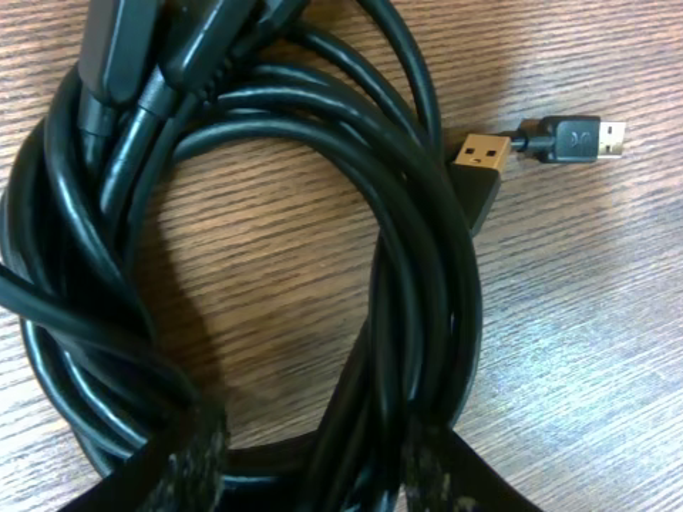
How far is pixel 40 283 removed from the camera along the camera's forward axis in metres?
0.083

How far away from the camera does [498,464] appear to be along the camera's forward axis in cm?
17.0

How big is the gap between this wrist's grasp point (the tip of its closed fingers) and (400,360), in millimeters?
22

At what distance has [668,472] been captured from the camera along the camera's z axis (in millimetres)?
212

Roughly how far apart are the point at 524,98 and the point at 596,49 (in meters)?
0.035

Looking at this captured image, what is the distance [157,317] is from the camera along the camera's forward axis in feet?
0.379

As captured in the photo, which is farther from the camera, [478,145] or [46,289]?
[478,145]

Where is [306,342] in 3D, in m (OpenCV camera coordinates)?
(-0.010, 0.025, 0.133)

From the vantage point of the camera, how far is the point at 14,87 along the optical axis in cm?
9.7

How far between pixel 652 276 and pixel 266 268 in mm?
156

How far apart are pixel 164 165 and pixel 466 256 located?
0.230ft

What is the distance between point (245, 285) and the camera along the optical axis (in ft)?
0.405

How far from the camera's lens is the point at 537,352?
0.169 metres

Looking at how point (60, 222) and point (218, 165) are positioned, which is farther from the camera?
point (218, 165)

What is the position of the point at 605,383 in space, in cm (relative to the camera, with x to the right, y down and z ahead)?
(10.4, 5.0, 18.6)

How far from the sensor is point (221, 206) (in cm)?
11.8

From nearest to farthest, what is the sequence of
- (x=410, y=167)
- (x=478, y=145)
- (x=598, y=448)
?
(x=410, y=167) → (x=478, y=145) → (x=598, y=448)

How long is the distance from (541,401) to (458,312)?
0.308ft

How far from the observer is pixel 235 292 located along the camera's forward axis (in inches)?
4.83

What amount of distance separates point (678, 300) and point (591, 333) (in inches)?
1.92

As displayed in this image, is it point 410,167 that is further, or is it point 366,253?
point 366,253

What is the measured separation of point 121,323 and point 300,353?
0.177 ft

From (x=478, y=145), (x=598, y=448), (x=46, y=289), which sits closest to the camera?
(x=46, y=289)

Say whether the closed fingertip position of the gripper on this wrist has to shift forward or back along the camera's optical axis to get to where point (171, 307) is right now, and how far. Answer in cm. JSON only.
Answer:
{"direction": "forward", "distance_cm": 2.2}

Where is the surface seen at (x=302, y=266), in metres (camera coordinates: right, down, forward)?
(-0.011, 0.003, 0.129)

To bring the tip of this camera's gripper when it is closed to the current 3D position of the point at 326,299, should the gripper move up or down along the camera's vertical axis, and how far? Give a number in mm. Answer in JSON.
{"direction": "up", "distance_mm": 21}

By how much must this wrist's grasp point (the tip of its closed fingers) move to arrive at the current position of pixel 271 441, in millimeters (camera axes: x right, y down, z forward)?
(-15, 20, 38)
